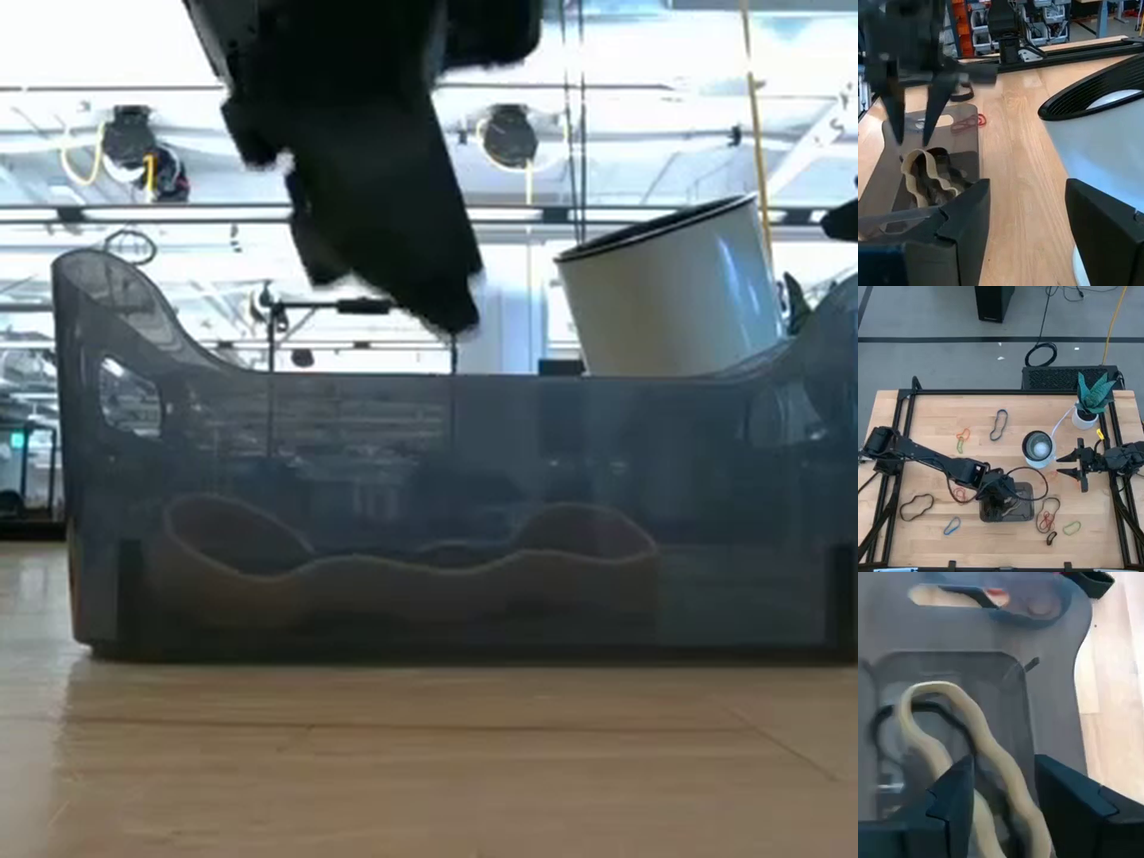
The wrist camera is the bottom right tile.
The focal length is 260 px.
Distance of the spot at pixel (1052,833) relative to the spot at pixel (1122,790)?
[1] 0.094m [2] 0.497m [3] 0.285m [4] 0.163m
4
Does the camera see the spot at pixel (1122,790) from a shorter distance than the spot at pixel (864,711)?
[1] Yes [2] No
2
Let me know the depth of the spot at pixel (1055,776).
[1] 0.318m [2] 0.164m [3] 0.084m
3
distance camera the spot at pixel (1097,626)
[1] 0.125m [2] 0.251m
2
From the camera, how far is the spot at pixel (1092,846)?
[1] 0.064m [2] 0.041m
1
Looking at this photo, what's the depth of the spot at pixel (968,701)?
[1] 0.057m [2] 0.101m [3] 0.181m [4] 0.032m
3
Calculate the distance from the spot at pixel (1055,776) to the spot at pixel (1092,846).
[1] 0.006m [2] 0.024m [3] 0.012m
2
